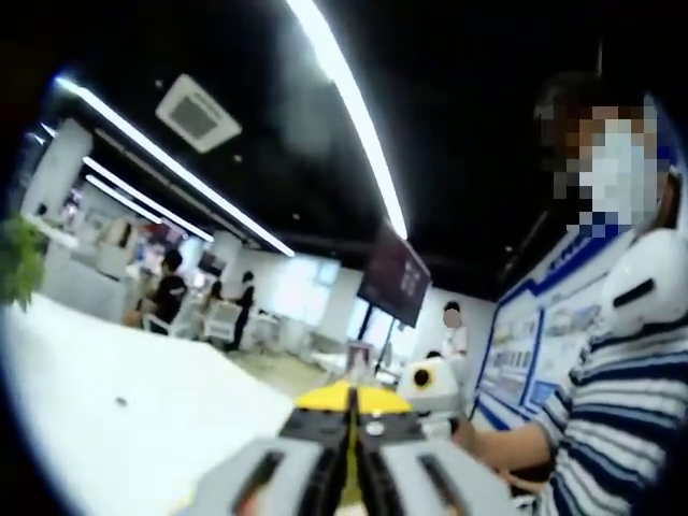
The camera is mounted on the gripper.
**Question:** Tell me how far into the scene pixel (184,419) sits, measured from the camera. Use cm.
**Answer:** Approximately 36.6 cm

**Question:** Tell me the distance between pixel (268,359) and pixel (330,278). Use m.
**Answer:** Approximately 2.281 m

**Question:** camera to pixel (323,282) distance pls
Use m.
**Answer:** Approximately 5.153 m

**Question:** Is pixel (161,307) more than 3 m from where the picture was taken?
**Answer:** Nope

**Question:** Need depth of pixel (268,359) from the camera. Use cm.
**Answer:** Approximately 376.7 cm

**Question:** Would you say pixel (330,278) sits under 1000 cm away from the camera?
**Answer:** Yep

